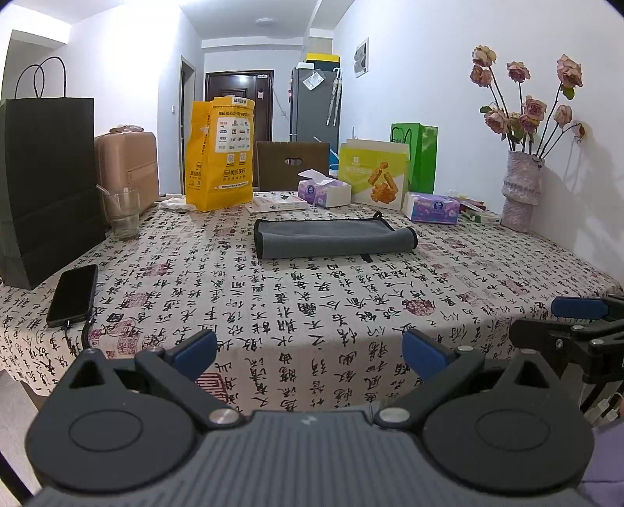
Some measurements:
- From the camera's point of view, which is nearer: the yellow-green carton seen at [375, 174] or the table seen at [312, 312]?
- the table
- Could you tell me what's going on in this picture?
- A gripper faces a table with a cloth covered in East Asian-style characters, holding bags, boxes, a phone, a rolled grey item and a vase of flowers in a white-walled room.
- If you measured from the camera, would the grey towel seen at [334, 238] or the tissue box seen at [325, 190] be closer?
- the grey towel
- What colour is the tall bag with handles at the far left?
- The tall bag at the far left is black.
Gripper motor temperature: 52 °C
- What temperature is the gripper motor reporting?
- 52 °C
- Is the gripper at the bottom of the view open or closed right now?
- The gripper is open, with its two blue-padded fingers apart.
